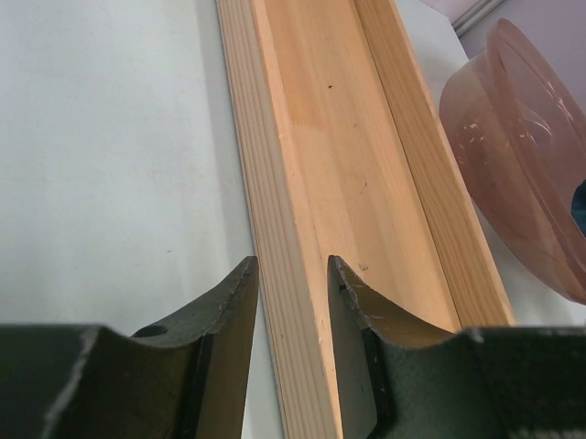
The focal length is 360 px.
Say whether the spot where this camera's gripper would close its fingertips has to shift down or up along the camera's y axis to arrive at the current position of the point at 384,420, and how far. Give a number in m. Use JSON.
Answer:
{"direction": "down", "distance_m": 0.020}

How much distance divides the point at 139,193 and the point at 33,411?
8.42 inches

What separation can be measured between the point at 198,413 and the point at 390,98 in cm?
44.0

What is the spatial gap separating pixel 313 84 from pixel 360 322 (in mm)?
339

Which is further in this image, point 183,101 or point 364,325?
point 183,101

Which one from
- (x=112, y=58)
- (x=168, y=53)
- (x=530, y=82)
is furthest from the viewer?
(x=530, y=82)

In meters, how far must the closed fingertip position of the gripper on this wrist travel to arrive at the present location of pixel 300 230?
0.078

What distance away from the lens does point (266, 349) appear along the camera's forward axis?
23.6 cm

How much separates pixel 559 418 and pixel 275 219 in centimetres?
21.6

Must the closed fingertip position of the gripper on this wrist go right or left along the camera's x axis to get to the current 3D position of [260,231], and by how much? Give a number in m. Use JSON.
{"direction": "left", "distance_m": 0.023}

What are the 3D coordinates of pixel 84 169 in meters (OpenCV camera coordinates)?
(-0.127, -0.032, 0.212)

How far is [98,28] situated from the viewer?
255 mm

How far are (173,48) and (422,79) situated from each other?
0.928ft

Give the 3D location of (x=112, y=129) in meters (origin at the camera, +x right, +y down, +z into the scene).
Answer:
(-0.120, -0.061, 0.232)

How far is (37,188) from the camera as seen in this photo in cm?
19.4

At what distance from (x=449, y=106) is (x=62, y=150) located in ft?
1.423

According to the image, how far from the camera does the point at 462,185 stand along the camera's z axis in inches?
14.97

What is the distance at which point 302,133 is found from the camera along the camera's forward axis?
336mm

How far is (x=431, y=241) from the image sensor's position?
0.391 metres

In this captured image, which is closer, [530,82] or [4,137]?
[4,137]

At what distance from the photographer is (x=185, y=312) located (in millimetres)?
89

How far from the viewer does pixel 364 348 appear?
0.073 m

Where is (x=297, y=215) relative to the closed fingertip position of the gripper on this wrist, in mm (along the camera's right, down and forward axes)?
(2, -22, 80)

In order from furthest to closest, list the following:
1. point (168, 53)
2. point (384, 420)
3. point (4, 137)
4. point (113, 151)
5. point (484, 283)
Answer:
point (484, 283) > point (168, 53) > point (113, 151) > point (4, 137) > point (384, 420)

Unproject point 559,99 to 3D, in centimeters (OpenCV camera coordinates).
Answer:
(46.8, -21.9, 62.8)

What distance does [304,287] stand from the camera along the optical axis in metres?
0.216
